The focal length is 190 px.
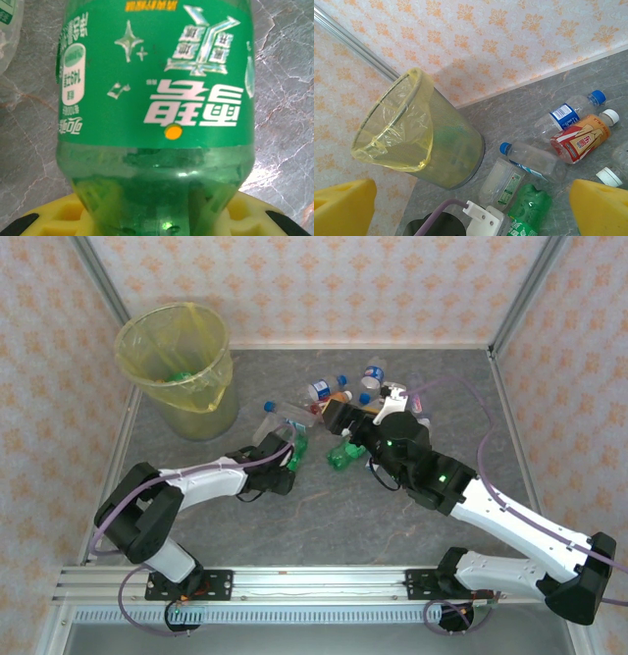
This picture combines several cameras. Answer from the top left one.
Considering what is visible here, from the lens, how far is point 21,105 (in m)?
0.096

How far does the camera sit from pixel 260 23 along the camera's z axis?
10.4cm

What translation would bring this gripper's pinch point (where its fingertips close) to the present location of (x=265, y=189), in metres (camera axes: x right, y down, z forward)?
(0.061, 0.005, 0.013)

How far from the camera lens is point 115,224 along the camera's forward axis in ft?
0.187

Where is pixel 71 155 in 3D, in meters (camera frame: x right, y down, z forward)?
(-0.026, 0.012, 0.060)

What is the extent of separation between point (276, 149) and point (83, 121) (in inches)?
4.06

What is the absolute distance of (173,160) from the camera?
0.052 meters

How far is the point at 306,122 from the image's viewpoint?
0.353ft

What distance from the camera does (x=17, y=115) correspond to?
0.096 m

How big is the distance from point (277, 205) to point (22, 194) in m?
0.136

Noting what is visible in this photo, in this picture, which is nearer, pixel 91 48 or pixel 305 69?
pixel 91 48

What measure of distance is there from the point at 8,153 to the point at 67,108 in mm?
59

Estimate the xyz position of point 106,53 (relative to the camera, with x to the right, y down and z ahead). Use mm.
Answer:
(-14, -18, 55)

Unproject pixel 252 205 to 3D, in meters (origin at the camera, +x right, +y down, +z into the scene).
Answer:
(0.033, 0.030, 0.065)

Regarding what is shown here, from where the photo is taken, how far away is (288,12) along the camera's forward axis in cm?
10.5

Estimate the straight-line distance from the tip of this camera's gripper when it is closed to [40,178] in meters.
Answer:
0.060

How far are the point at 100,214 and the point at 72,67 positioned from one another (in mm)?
47

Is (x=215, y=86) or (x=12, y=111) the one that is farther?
(x=12, y=111)

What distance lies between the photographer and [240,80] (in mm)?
60

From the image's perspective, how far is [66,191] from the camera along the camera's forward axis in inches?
3.88

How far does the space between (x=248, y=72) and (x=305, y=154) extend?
0.079 m

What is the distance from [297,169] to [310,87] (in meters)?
0.047

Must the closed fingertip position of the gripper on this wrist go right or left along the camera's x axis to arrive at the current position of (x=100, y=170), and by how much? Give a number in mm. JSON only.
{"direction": "left", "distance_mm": 16}
